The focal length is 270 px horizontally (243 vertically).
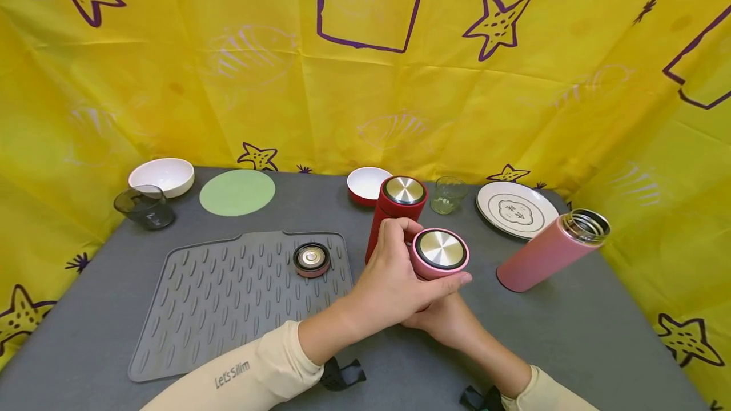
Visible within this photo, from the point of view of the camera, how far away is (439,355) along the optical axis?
425 mm

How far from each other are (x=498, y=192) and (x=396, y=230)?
1.632ft

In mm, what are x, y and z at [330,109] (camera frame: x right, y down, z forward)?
(-78, -210, 529)

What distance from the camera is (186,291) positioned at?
0.440 metres

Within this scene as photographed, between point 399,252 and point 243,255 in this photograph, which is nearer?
point 399,252

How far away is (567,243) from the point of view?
39.4 cm

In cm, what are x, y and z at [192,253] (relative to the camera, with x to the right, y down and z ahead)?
(-32.5, 10.0, 48.8)

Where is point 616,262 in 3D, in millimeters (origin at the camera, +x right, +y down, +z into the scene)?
(551, 144, 593)

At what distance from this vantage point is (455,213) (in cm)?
63.1

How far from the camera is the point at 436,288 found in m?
0.273

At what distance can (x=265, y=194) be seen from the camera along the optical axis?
1.995ft

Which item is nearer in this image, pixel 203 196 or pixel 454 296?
pixel 454 296

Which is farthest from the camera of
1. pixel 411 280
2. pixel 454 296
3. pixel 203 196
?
pixel 203 196

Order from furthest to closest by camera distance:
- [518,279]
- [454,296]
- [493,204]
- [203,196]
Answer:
[493,204] > [203,196] > [518,279] > [454,296]

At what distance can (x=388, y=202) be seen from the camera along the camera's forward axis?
0.346m

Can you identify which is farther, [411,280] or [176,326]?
[176,326]

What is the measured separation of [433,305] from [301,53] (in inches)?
19.74

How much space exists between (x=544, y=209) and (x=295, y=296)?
62.4 cm

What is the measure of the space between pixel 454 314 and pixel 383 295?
16.0 cm

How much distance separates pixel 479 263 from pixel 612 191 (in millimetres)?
344

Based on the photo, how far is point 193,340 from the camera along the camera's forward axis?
0.390 m

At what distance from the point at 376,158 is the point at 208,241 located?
15.76 inches

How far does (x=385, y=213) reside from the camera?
354 mm
